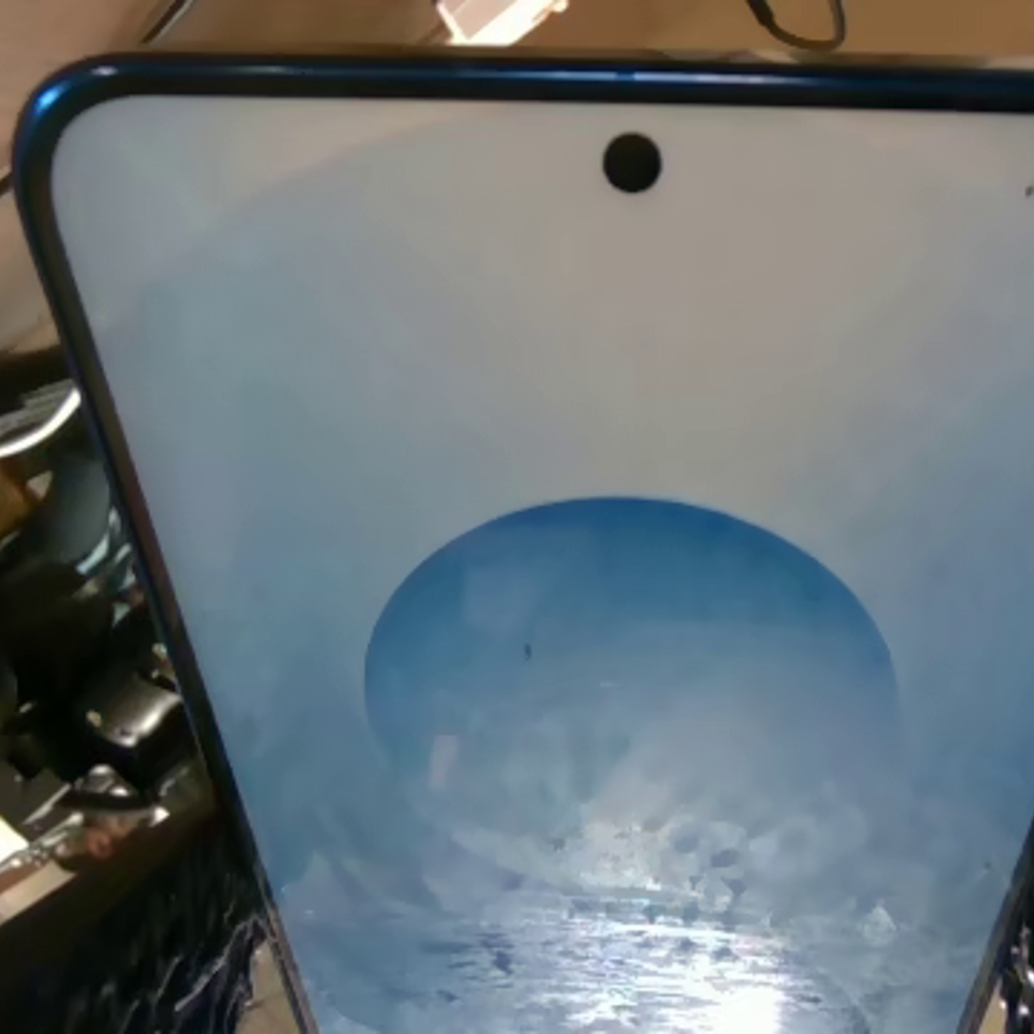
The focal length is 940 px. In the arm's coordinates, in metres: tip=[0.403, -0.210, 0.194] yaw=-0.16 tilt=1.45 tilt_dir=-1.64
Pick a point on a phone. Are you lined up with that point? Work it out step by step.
Phone: pixel (636, 575)
Spot straight below the gripper: (633, 848)
Error right in the image: about 0.019 m
Error up in the image: about 0.008 m
Image right, in the arm's axes = (cos(yaw), sin(yaw)) = (cos(-0.16), sin(-0.16)) = (0.987, -0.159)
Image up, in the arm's axes = (-sin(yaw), cos(yaw)) = (0.159, 0.987)
Move = error right * image right + error up * image up = 0.019 * (0.987, -0.159) + 0.008 * (0.159, 0.987) = (0.020, 0.005) m
New position = tip + move = (0.403, -0.210) + (0.020, 0.005) = (0.423, -0.205) m
Distance to move = sqrt(0.020^2 + 0.005^2) = 0.021 m
Lined up (within 0.02 m)? 0.021 >= 0.02, so no
